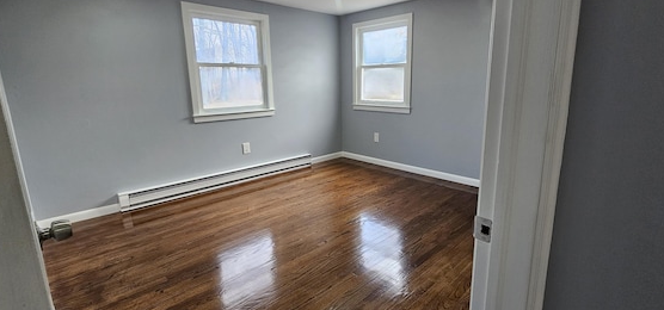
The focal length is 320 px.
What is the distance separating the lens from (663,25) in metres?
0.46

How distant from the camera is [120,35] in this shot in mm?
2921

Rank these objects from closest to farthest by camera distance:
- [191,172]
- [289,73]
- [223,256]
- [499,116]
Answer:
[499,116] → [223,256] → [191,172] → [289,73]

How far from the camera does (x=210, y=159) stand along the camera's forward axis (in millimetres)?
3667

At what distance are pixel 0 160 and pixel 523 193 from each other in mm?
836

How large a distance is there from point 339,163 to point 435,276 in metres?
2.81

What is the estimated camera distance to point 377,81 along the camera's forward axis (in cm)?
439

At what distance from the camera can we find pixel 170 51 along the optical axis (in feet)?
10.5

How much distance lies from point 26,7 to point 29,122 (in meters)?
0.87

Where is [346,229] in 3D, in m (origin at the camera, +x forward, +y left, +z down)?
(2.67, -0.13, 0.61)

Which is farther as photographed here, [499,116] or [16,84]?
[16,84]

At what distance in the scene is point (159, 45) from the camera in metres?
3.14

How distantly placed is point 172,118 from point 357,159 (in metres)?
2.55

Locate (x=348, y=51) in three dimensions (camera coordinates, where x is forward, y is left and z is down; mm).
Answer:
(4586, -242, -1490)

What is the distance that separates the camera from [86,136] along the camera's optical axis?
114 inches

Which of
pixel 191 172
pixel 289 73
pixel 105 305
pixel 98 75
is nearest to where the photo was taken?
pixel 105 305

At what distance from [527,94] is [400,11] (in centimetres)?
369

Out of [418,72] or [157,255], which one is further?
[418,72]

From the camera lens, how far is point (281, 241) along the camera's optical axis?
2503 millimetres

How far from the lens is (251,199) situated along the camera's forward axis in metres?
3.38

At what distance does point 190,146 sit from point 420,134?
105 inches

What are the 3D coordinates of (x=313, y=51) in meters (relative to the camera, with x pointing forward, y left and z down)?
(4.38, 0.24, -1.42)

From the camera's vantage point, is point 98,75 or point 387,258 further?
point 98,75
